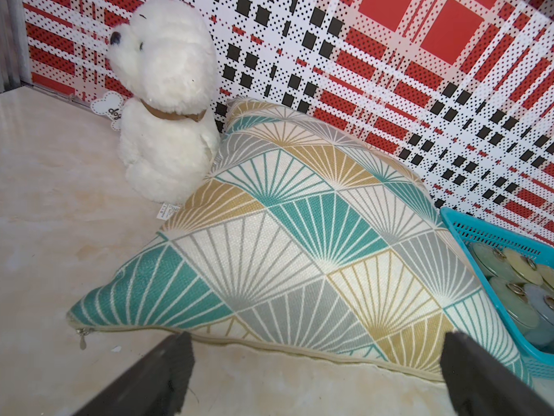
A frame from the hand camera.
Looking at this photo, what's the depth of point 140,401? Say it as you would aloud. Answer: Eight centimetres
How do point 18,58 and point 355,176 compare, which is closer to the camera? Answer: Point 355,176
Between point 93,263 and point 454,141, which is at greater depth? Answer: Point 454,141
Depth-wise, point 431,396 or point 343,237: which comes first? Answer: Point 343,237
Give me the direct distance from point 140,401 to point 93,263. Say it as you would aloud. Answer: Twenty-nine centimetres
